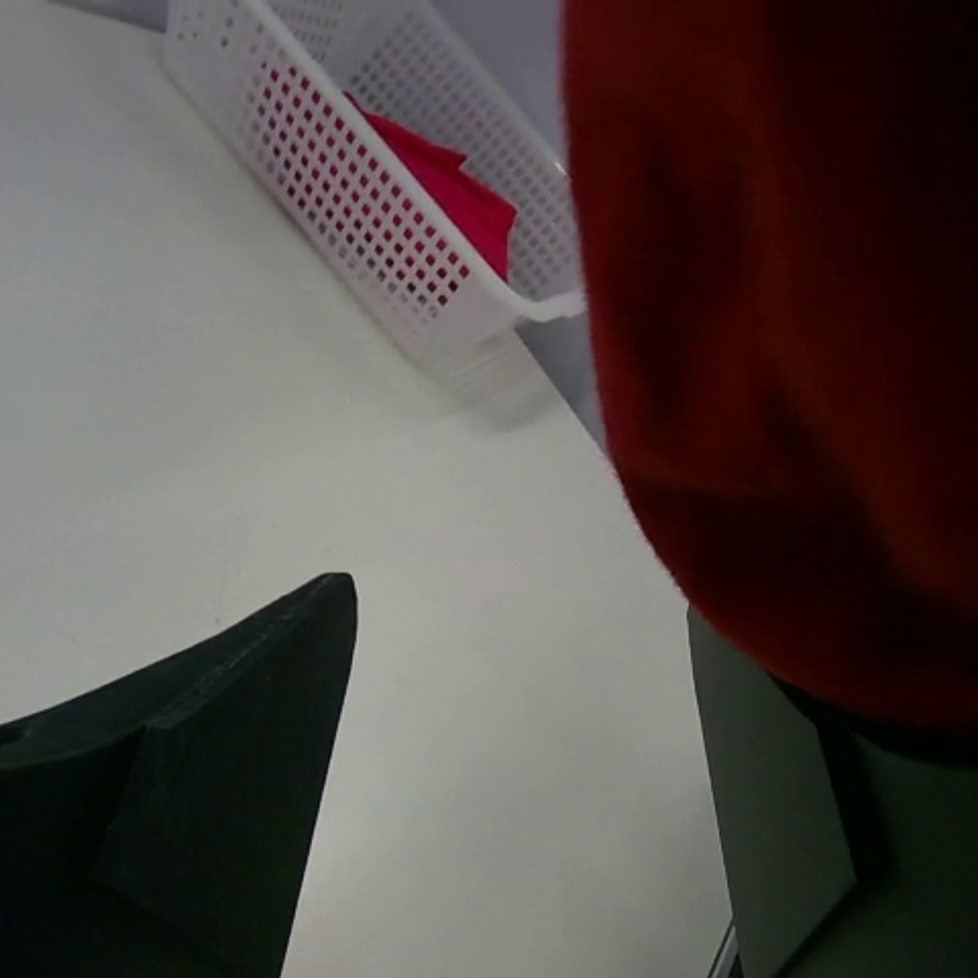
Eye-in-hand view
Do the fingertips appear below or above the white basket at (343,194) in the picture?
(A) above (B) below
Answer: (B)
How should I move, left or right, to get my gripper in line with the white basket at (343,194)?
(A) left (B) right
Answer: (A)
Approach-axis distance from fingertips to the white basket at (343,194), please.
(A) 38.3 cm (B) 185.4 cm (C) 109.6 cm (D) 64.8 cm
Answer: (A)
